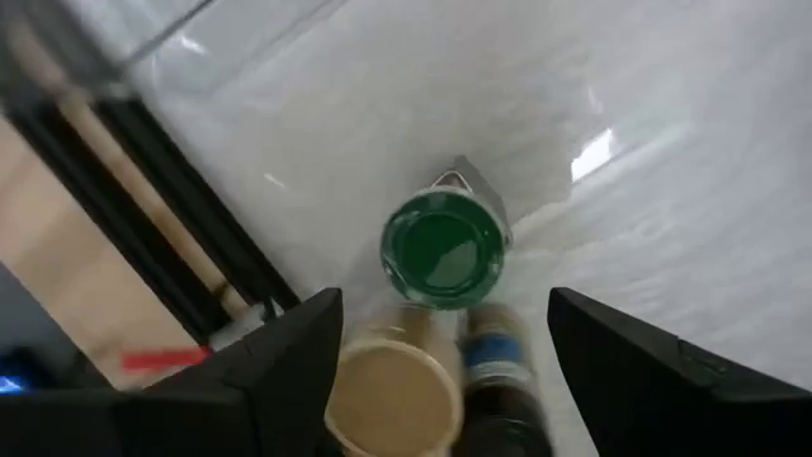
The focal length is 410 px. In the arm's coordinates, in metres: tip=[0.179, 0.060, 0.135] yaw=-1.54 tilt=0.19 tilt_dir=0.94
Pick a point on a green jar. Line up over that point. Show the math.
Green jar: pixel (444, 249)
Where the gripper would land: (455, 260)
Gap right in the picture ≈ -0.004 m
Gap up in the picture ≈ 0.003 m
Picture right, in the arm's axes = (cos(yaw), sin(yaw)) = (cos(-1.54), sin(-1.54)) = (0.031, -1.000)
Picture up, in the arm's axes = (-sin(yaw), cos(yaw)) = (1.000, 0.031)
Move = gap right · picture right + gap up · picture up = -0.004 · (0.031, -1.000) + 0.003 · (1.000, 0.031) = (0.003, 0.004) m
New position = tip + move = (0.179, 0.060) + (0.003, 0.004) = (0.182, 0.064) m
Distance to move = √(0.003² + 0.004²) = 0.005 m
Lined up to begin with (within 0.02 m)? 0.005 < 0.02, so yes
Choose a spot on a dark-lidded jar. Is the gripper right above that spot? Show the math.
Dark-lidded jar: pixel (504, 382)
Where the gripper would land: (455, 260)
Gap right in the picture ≈ 0.022 m
Gap up in the picture ≈ -0.068 m
Picture right, in the arm's axes = (cos(yaw), sin(yaw)) = (cos(-1.54), sin(-1.54)) = (0.031, -1.000)
Picture up, in the arm's axes = (-sin(yaw), cos(yaw)) = (1.000, 0.031)
Move = gap right · picture right + gap up · picture up = 0.022 · (0.031, -1.000) + (-0.068) · (1.000, 0.031) = (-0.067, -0.024) m
New position = tip + move = (0.179, 0.060) + (-0.067, -0.024) = (0.112, 0.036) m
Distance to move = √((-0.067)² + (-0.024)²) = 0.071 m
Lined up (within 0.02 m)? 0.071 ≥ 0.02, so no
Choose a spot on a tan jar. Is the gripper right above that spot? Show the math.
Tan jar: pixel (395, 396)
Where the gripper would land: (455, 260)
Gap right in the picture ≈ -0.023 m
Gap up in the picture ≈ -0.057 m
Picture right, in the arm's axes = (cos(yaw), sin(yaw)) = (cos(-1.54), sin(-1.54)) = (0.031, -1.000)
Picture up, in the arm's axes = (-sin(yaw), cos(yaw)) = (1.000, 0.031)
Move = gap right · picture right + gap up · picture up = -0.023 · (0.031, -1.000) + (-0.057) · (1.000, 0.031) = (-0.058, 0.021) m
New position = tip + move = (0.179, 0.060) + (-0.058, 0.021) = (0.121, 0.081) m
Distance to move = √((-0.058)² + 0.021²) = 0.062 m
Lined up (within 0.02 m)? 0.062 ≥ 0.02, so no
